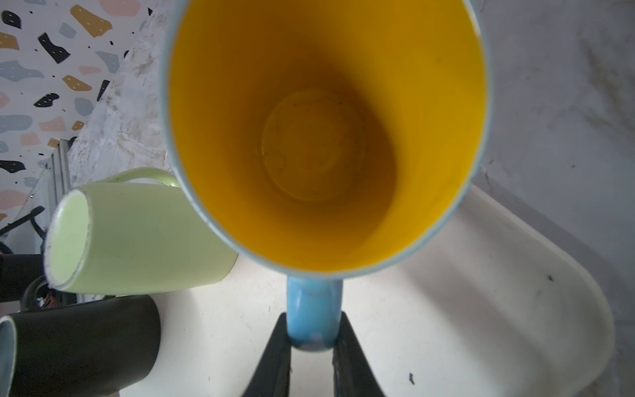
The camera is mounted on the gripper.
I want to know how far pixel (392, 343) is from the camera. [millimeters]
I'd estimate 138mm.
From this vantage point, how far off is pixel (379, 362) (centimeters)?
The depth is 13.9cm.
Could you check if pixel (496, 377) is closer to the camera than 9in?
yes
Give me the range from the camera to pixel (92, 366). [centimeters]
That's 18.4cm.
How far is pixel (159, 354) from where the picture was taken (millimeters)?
229mm or so.
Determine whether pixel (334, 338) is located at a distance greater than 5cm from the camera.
yes
